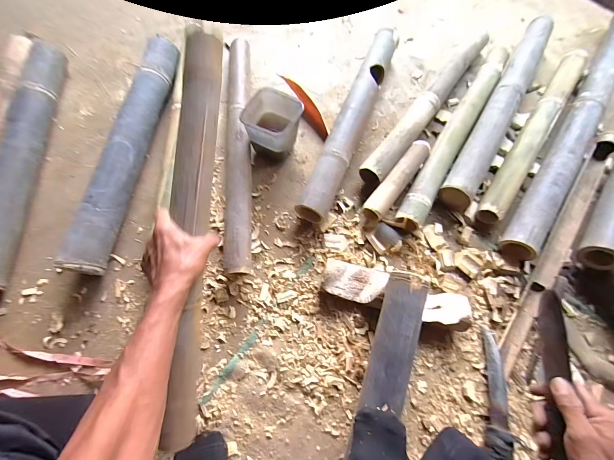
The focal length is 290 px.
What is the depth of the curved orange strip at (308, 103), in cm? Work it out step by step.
Endpoints: (281, 75), (325, 140)
Actual size ≈ 21.4 cm
Apparent size = √((325 - 281)² + (140 - 75)²) = 78 px
Distance from the camera = focal length · actual size / apparent size = 290 · 21.4 / 78 = 79.6 cm
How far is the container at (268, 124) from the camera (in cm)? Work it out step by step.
Endpoints: (282, 91), (258, 154)
Actual size ≈ 16.0 cm
Apparent size = √((282 - 258)² + (154 - 91)²) = 67 px
Distance from the camera = focal length · actual size / apparent size = 290 · 16.0 / 67 = 69.3 cm
